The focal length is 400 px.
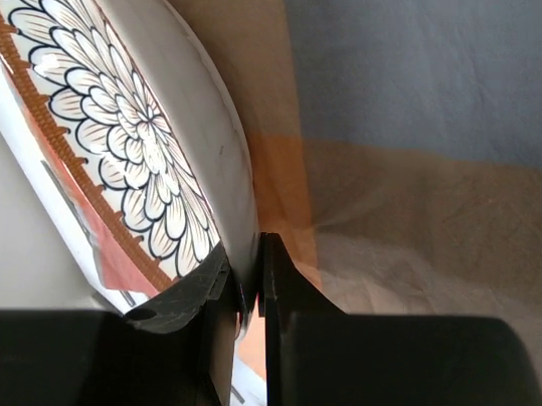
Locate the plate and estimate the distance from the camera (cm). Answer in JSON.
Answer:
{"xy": [130, 144], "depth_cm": 22.4}

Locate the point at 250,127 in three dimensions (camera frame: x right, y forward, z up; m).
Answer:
(-0.008, 0.150, 0.029)

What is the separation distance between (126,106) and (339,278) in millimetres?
139

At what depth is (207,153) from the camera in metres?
0.101

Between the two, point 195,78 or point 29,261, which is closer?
point 195,78

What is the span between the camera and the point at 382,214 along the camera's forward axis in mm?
128

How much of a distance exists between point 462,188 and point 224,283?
67 mm

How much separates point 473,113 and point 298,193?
7.1cm

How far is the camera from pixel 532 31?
0.078m

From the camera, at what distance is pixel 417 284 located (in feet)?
0.436

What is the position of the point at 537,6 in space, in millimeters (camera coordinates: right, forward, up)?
(52, 76, 39)

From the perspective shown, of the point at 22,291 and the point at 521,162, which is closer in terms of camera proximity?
the point at 521,162

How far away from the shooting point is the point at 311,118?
0.421 feet

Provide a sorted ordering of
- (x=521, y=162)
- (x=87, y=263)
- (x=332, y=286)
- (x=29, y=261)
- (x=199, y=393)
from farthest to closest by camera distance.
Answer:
(x=29, y=261), (x=87, y=263), (x=332, y=286), (x=521, y=162), (x=199, y=393)

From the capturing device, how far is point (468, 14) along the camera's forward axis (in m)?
0.084

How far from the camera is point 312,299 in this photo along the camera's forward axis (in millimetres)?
84

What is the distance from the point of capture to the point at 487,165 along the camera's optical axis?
0.322 feet

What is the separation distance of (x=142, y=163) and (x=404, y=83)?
16.7 cm
